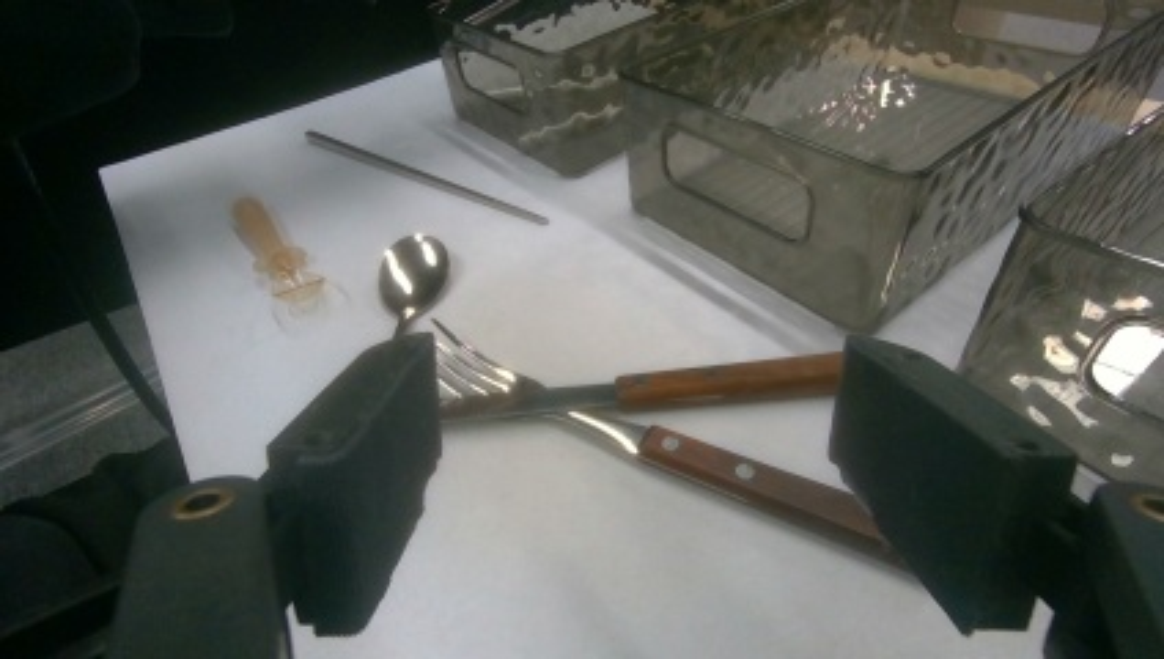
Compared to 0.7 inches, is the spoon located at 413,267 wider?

yes

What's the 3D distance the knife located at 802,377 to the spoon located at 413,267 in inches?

roughly 7.5 inches

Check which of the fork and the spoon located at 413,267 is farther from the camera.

The spoon is farther.

